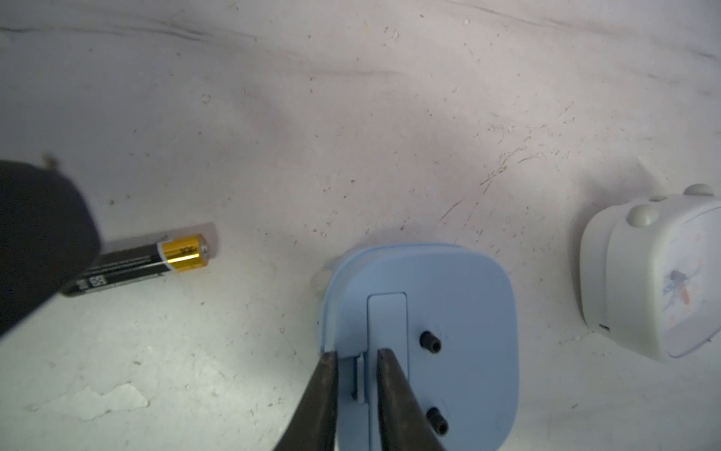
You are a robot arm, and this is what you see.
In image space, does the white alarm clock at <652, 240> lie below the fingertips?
No.
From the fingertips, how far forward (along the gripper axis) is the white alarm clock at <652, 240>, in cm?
The remaining forward travel before the fingers are even with the white alarm clock at <652, 240> is 6.0 cm.
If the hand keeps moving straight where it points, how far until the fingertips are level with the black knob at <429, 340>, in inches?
Along the gripper's pointing direction, the black knob at <429, 340> lies ahead of the fingertips by 0.3 in.
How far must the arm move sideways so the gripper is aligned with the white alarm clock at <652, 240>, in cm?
For the fingers to line up with the white alarm clock at <652, 240>, the hand should shift 16.4 cm to the right.
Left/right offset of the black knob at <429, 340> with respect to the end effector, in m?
To be in line with the black knob at <429, 340>, the fingertips should slide 0.029 m to the right.
